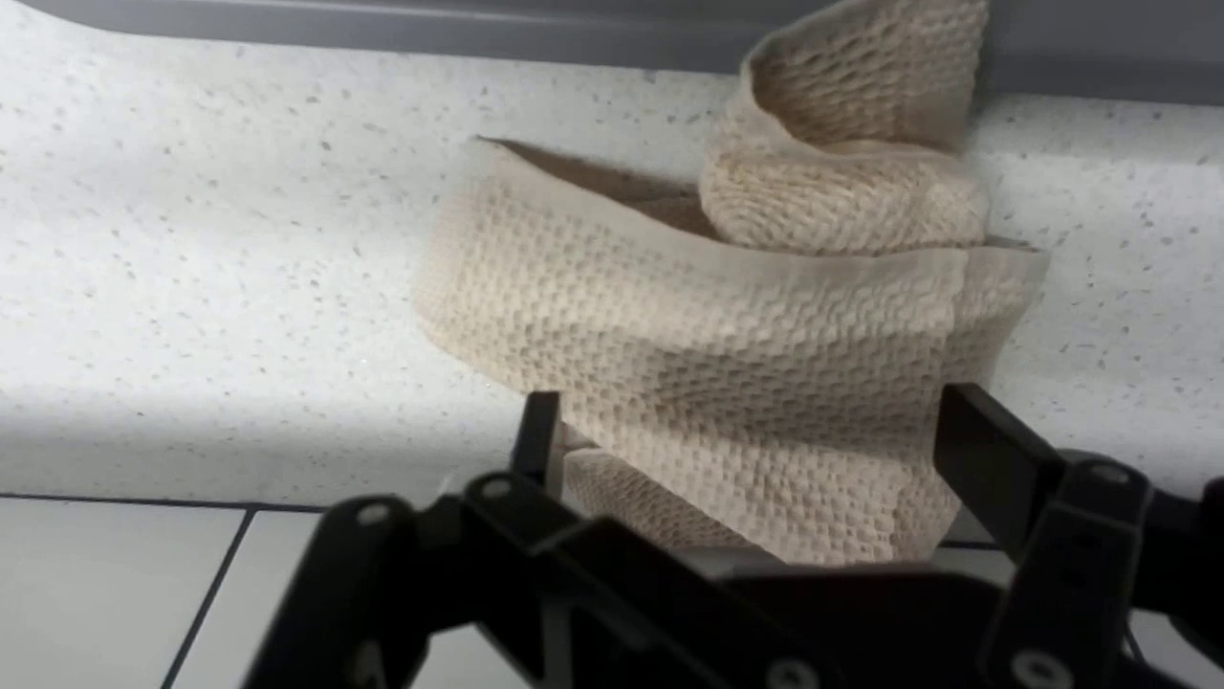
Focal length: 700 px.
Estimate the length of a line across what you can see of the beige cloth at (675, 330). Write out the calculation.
Actual span ≈ 15.0 cm
Endpoints: (491, 376), (1012, 247)
Apparent span = √((1012 - 491)² + (376 - 247)²) = 537 px
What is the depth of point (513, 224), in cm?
19.3
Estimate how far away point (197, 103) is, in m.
0.197
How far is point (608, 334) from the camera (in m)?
0.191
